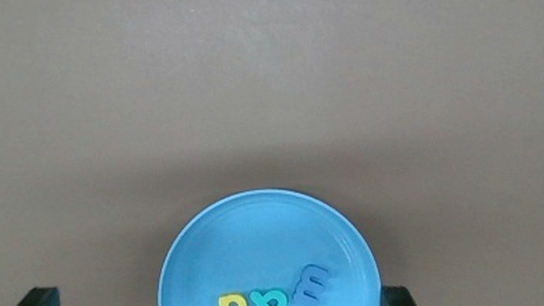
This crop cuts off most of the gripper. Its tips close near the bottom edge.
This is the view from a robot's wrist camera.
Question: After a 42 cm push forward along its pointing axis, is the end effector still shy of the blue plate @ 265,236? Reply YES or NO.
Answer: NO.

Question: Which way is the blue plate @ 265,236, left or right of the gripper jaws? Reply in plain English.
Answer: Relative to my fingers, the blue plate @ 265,236 is on my right.

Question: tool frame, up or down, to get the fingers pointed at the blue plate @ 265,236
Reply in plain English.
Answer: In the gripper's own frame, the vertical direction toward the blue plate @ 265,236 is down.

